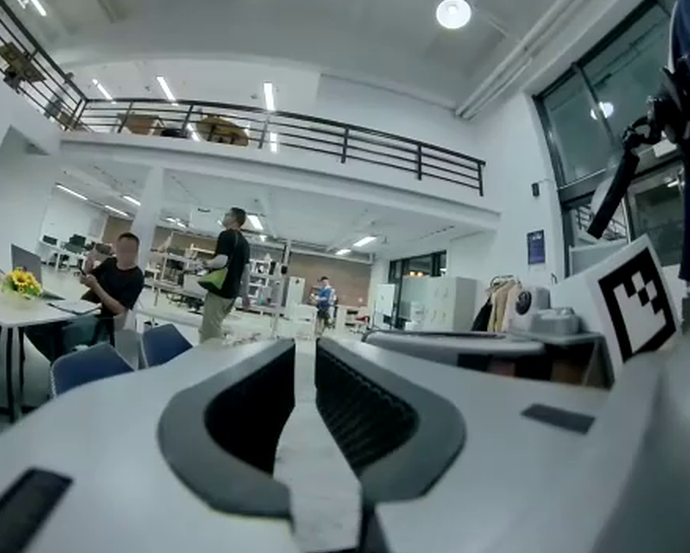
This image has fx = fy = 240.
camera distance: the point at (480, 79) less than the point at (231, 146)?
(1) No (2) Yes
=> 1
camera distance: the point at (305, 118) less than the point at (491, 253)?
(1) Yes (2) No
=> 1
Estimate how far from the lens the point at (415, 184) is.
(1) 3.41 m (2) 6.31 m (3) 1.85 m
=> 1
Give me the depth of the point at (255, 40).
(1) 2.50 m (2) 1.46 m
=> 1
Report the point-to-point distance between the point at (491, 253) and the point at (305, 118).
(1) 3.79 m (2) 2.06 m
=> 1
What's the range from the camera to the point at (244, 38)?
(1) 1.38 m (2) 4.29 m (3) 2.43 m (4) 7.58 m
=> 3
